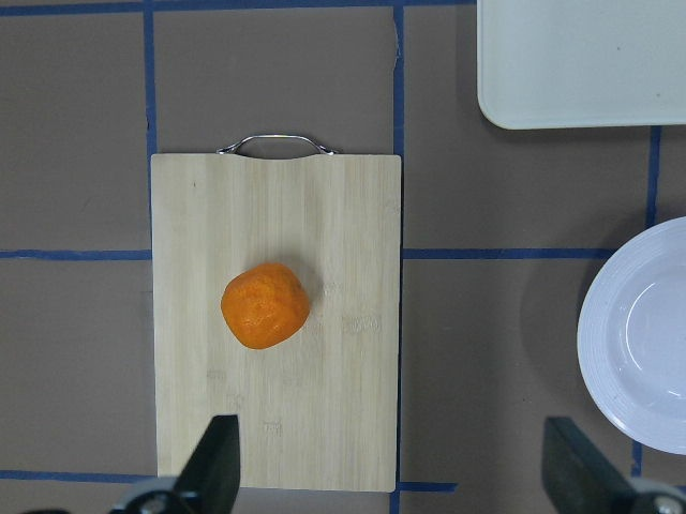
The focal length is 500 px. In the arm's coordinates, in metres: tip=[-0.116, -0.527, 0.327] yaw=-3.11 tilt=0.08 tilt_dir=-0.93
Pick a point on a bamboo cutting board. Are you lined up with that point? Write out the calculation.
Bamboo cutting board: pixel (313, 398)
Spot straight below the gripper: (377, 301)
Gap right in the picture ≈ -0.065 m
Gap up in the picture ≈ -0.097 m
Picture right, in the arm's axes = (cos(yaw), sin(yaw)) = (cos(-3.11), sin(-3.11)) = (-1.000, -0.032)
Picture up, in the arm's axes = (-sin(yaw), cos(yaw)) = (0.032, -1.000)
Move = gap right × picture right + gap up × picture up = -0.065 × (-1.000, -0.032) + (-0.097) × (0.032, -1.000) = (0.062, 0.099) m
Target = tip + move = (-0.116, -0.527) + (0.062, 0.099) = (-0.054, -0.428) m
Distance to move = √(0.062² + 0.099²) = 0.117 m
Lined up (within 0.02 m)? 0.117 ≥ 0.02, so no
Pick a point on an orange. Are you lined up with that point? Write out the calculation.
Orange: pixel (265, 302)
Spot straight below the gripper: (377, 301)
Gap right in the picture ≈ -0.095 m
Gap up in the picture ≈ 0.010 m
Picture right, in the arm's axes = (cos(yaw), sin(yaw)) = (cos(-3.11), sin(-3.11)) = (-1.000, -0.032)
Picture up, in the arm's axes = (-sin(yaw), cos(yaw)) = (0.032, -1.000)
Move = gap right × picture right + gap up × picture up = -0.095 × (-1.000, -0.032) + 0.010 × (0.032, -1.000) = (0.095, -0.007) m
Target = tip + move = (-0.116, -0.527) + (0.095, -0.007) = (-0.021, -0.534) m
Distance to move = √(0.095² + (-0.007)²) = 0.095 m
Lined up (within 0.02 m)? 0.095 ≥ 0.02, so no
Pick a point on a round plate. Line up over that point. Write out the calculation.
Round plate: pixel (632, 320)
Spot straight below the gripper: (377, 301)
Gap right in the picture ≈ 0.242 m
Gap up in the picture ≈ -0.023 m
Picture right, in the arm's axes = (cos(yaw), sin(yaw)) = (cos(-3.11), sin(-3.11)) = (-1.000, -0.032)
Picture up, in the arm's axes = (-sin(yaw), cos(yaw)) = (0.032, -1.000)
Move = gap right × picture right + gap up × picture up = 0.242 × (-1.000, -0.032) + (-0.023) × (0.032, -1.000) = (-0.243, 0.015) m
Target = tip + move = (-0.116, -0.527) + (-0.243, 0.015) = (-0.359, -0.512) m
Distance to move = √((-0.243)² + 0.015²) = 0.243 m
Lined up already (within 0.02 m)? 0.243 ≥ 0.02, so no
